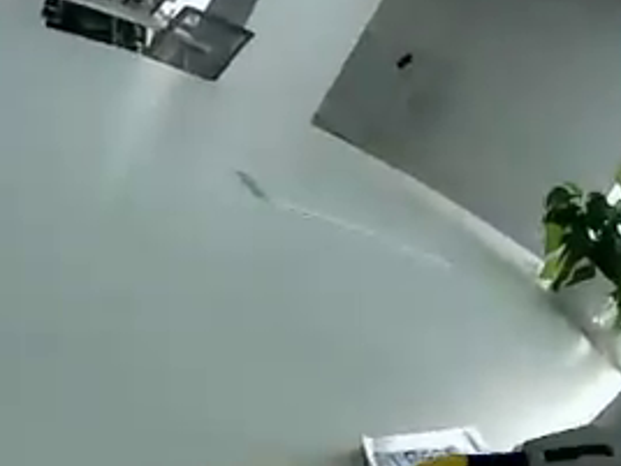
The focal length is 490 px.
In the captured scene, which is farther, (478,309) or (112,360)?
(478,309)

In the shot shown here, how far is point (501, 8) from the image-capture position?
2905 mm

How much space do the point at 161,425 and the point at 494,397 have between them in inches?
10.33

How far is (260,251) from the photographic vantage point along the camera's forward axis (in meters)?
0.310

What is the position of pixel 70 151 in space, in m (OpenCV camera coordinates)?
(-0.154, -0.058, 0.292)

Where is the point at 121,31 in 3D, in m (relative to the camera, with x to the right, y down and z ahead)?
(-1.113, -1.318, 2.745)

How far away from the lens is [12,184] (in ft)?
0.722

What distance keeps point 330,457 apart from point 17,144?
25.4cm

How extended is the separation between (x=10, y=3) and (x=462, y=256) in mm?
1968

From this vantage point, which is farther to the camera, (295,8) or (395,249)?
(295,8)

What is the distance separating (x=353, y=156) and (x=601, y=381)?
0.632m

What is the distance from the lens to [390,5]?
11.601 ft

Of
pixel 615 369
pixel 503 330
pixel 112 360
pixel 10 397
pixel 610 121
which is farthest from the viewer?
pixel 610 121

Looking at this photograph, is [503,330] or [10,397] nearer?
[10,397]

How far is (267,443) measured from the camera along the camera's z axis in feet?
0.535

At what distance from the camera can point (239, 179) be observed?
425mm

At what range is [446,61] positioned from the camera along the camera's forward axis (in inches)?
123.14

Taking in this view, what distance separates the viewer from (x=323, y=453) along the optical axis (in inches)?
6.87

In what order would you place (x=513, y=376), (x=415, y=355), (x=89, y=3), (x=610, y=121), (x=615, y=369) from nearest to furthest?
(x=415, y=355) → (x=513, y=376) → (x=615, y=369) → (x=89, y=3) → (x=610, y=121)

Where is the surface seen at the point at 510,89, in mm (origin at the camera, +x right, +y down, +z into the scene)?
(1256, -915, 2772)

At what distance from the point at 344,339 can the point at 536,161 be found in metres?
2.695

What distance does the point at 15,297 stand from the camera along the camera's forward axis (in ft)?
0.504

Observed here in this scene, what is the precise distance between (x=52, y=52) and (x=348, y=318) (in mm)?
529
